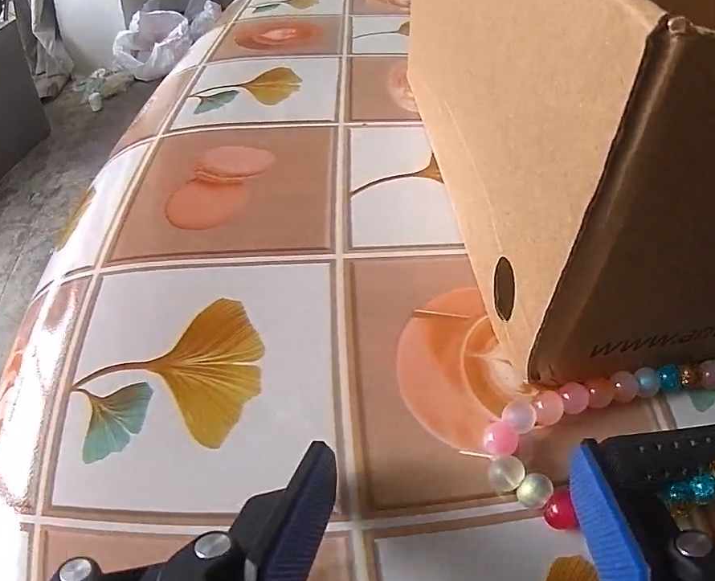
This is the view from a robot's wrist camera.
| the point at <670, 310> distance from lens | 11.3 cm |
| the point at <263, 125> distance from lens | 24.5 cm |
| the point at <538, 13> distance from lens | 9.6 cm |
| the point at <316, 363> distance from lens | 15.1 cm |
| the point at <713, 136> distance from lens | 6.9 cm |
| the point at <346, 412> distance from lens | 14.0 cm |
